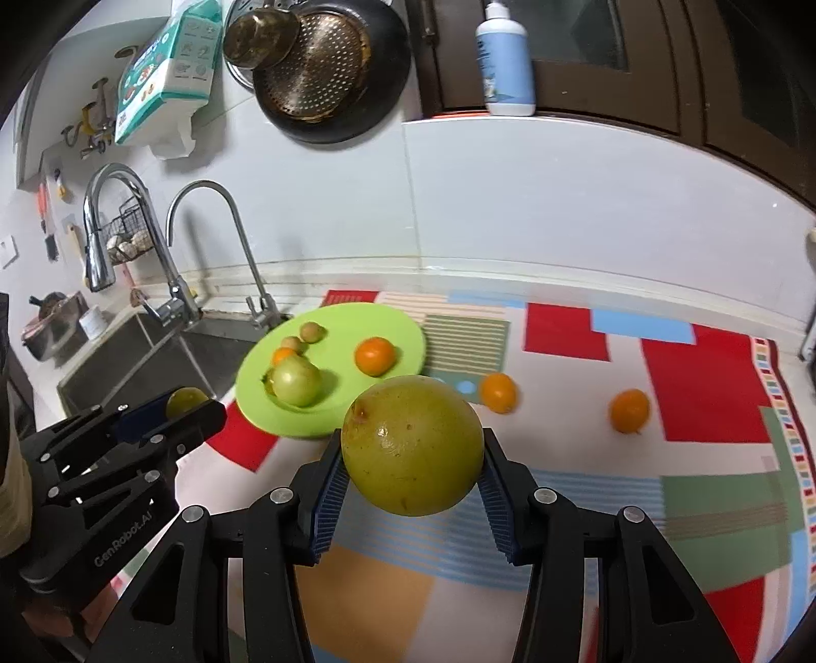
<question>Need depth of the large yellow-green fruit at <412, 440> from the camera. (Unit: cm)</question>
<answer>9.0 centimeters.</answer>
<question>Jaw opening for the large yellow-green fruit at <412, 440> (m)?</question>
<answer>0.046 meters.</answer>
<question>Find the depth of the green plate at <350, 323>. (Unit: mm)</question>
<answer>402 millimeters.</answer>
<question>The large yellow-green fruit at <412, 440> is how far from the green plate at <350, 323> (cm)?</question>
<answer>32.8 centimeters.</answer>
